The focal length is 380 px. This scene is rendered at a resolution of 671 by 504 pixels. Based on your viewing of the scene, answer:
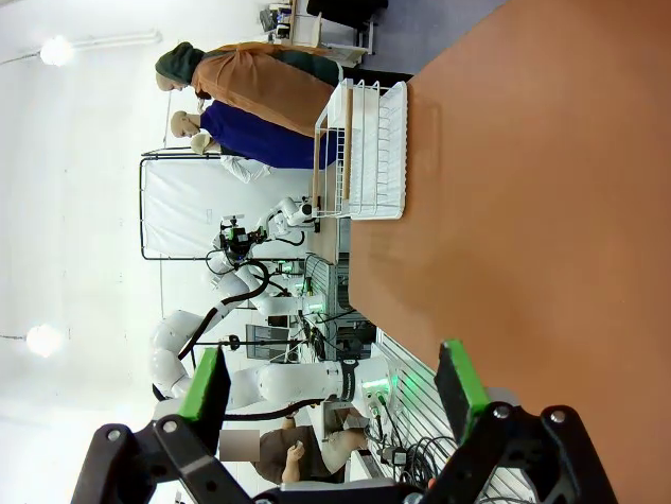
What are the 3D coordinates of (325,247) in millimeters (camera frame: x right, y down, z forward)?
(-53, -23, 2110)

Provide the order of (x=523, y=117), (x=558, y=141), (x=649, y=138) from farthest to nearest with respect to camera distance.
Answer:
(x=523, y=117)
(x=558, y=141)
(x=649, y=138)

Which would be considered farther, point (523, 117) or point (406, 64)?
point (406, 64)

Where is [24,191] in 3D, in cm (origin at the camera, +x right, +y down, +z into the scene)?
(-289.8, -57.9, 271.3)

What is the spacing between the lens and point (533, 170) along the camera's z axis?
0.44 meters

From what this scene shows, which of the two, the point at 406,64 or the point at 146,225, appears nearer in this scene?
the point at 406,64

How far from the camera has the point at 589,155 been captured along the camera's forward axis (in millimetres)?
341

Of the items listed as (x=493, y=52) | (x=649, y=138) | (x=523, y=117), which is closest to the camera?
(x=649, y=138)

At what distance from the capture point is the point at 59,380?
2.84 metres

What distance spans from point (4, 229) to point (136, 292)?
1.56m

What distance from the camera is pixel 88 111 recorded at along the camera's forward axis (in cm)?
283.7

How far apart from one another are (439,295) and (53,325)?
3.58 metres

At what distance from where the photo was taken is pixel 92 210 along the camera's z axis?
9.527ft

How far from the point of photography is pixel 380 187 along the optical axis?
1.00 meters

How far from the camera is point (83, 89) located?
281.0 cm

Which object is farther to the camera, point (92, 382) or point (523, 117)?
point (92, 382)

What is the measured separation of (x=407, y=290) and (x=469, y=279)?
271mm

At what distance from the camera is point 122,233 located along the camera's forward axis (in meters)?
2.98

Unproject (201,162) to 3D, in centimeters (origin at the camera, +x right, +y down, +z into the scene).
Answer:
(-112.8, -75.5, 305.8)

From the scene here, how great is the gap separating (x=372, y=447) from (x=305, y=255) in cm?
173.2

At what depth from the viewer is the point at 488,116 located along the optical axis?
0.55 metres

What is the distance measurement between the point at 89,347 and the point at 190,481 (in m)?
3.70

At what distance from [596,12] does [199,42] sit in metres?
3.77
